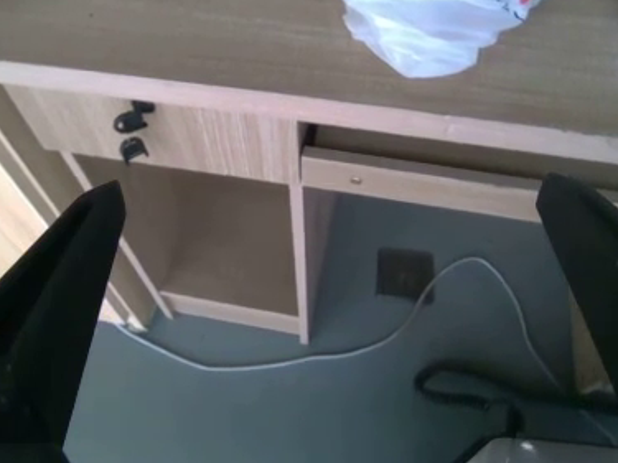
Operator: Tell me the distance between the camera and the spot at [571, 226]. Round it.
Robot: 0.12 m
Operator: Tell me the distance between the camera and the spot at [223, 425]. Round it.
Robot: 1.01 m
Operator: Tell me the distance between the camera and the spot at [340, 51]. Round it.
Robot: 0.46 m
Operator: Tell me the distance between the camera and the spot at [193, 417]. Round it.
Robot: 1.01 m
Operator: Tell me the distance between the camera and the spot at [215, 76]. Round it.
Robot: 0.45 m
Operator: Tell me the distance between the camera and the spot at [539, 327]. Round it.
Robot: 1.10 m
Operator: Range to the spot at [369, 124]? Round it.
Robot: 0.45 m
